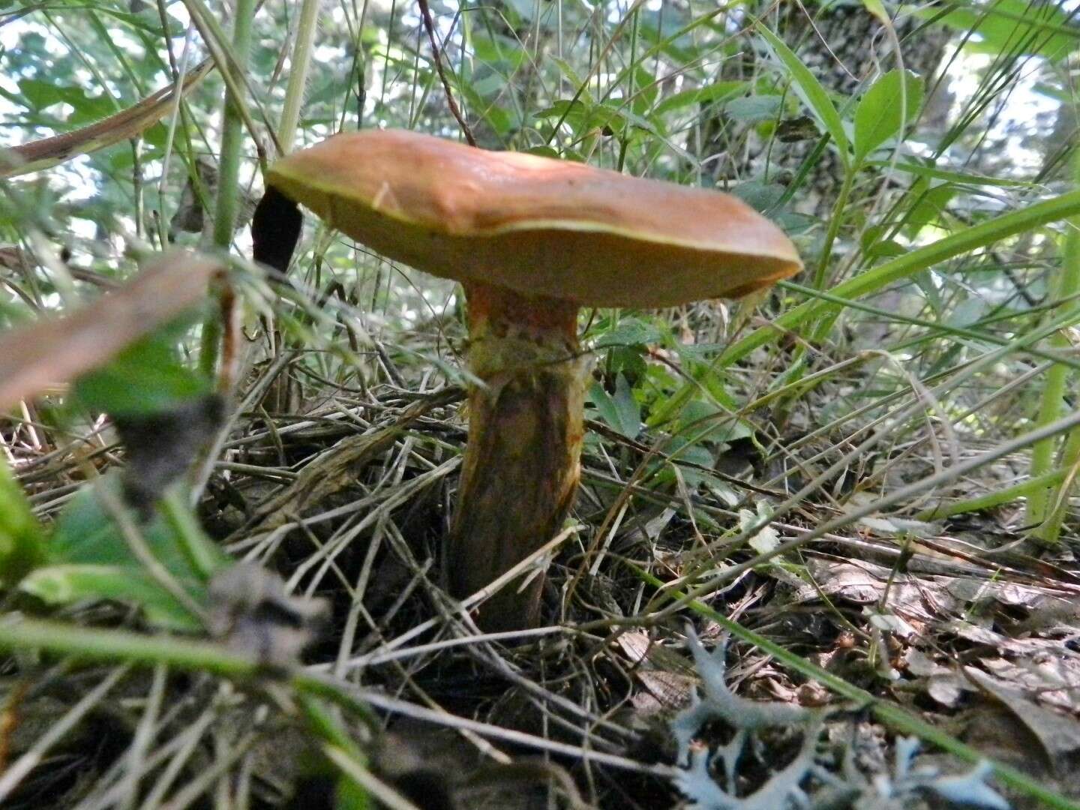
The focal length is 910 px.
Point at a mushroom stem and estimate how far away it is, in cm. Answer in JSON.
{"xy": [515, 445], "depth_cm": 16.3}
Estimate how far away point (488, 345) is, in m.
0.163
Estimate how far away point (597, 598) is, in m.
0.184
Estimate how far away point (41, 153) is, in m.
0.181
